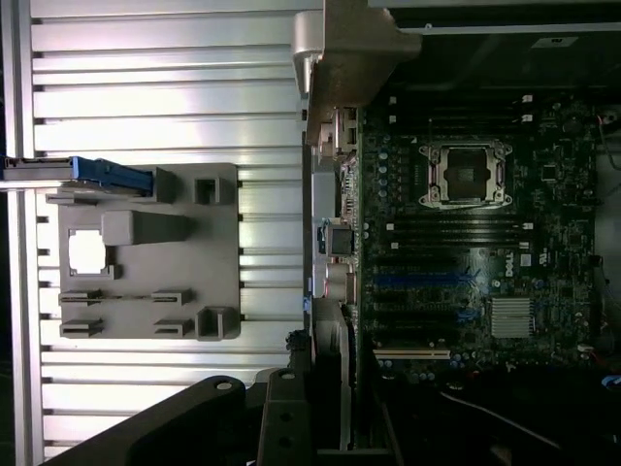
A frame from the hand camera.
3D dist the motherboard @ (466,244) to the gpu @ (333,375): 346 millimetres
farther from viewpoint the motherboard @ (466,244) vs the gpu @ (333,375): the motherboard
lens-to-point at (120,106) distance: 457 millimetres
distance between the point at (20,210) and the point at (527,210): 599 millimetres
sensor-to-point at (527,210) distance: 420 millimetres
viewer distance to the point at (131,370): 467 millimetres
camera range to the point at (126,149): 460 millimetres
